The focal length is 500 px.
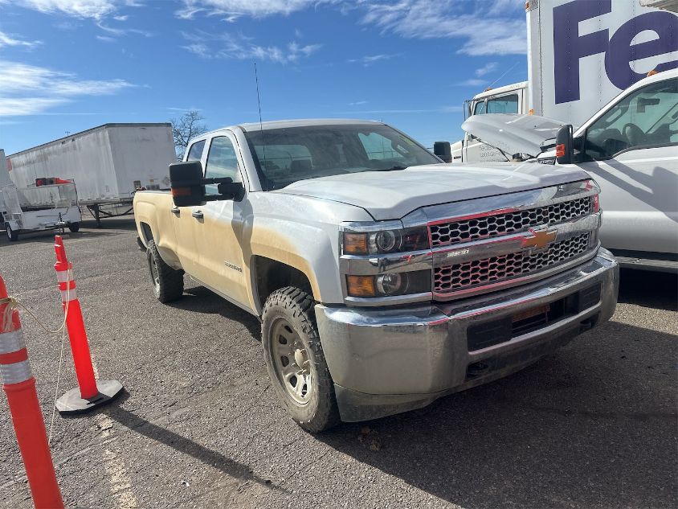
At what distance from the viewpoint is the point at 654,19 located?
6.02 metres

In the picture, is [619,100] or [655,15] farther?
[655,15]

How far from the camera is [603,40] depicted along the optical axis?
655 centimetres

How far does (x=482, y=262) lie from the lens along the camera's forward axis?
2534 millimetres

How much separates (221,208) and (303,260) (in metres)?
1.46

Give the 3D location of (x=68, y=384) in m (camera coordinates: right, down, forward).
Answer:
(-2.17, 1.04, 4.04)

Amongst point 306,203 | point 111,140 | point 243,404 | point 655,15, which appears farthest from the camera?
point 111,140

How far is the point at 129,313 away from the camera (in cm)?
600

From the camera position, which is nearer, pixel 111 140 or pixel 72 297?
pixel 72 297

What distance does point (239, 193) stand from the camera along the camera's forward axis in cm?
356

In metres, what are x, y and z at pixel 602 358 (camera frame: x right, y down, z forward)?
(1.90, 0.75, 3.65)

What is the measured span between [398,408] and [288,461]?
687 millimetres

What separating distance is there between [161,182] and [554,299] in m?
18.8

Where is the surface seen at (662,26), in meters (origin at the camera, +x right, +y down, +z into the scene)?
(3.84, -2.71, 6.00)

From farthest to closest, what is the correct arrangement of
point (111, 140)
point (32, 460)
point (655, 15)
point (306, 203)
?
point (111, 140) → point (655, 15) → point (306, 203) → point (32, 460)

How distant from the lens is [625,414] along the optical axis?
2917mm

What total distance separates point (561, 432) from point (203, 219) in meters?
3.03

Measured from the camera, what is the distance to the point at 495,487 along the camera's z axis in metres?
2.39

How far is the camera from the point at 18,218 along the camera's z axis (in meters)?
17.1

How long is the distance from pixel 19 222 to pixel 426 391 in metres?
18.6

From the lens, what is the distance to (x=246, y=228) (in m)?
3.40

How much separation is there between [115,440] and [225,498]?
1.06m

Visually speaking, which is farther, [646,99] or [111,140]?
[111,140]
